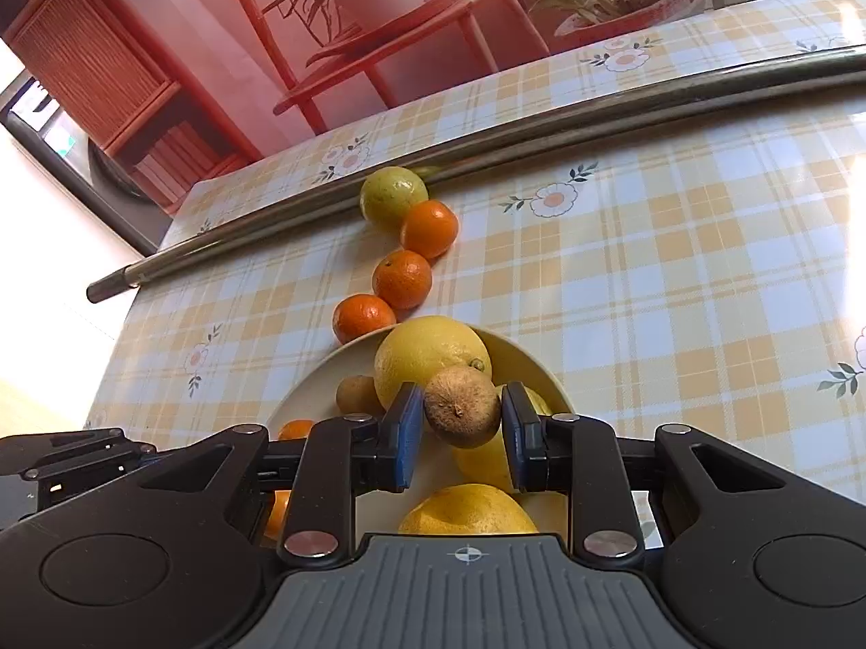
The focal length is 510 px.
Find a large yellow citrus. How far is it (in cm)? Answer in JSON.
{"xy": [486, 462], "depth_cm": 19.8}
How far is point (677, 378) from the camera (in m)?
0.217
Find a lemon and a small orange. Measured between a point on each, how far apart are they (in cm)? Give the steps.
Lemon: pixel (418, 346), depth ~ 22.3 cm
Small orange: pixel (430, 229), depth ~ 31.6 cm
Difference across the image ~ 6.0 cm
Depth difference = 31.6 - 22.3 = 9.3 cm
Straight-line distance = sqrt(difference across the image**2 + depth difference**2) = sqrt(6.0**2 + 9.3**2) = 11.1 cm
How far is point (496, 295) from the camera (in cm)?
29.5
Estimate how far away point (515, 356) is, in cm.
23.2
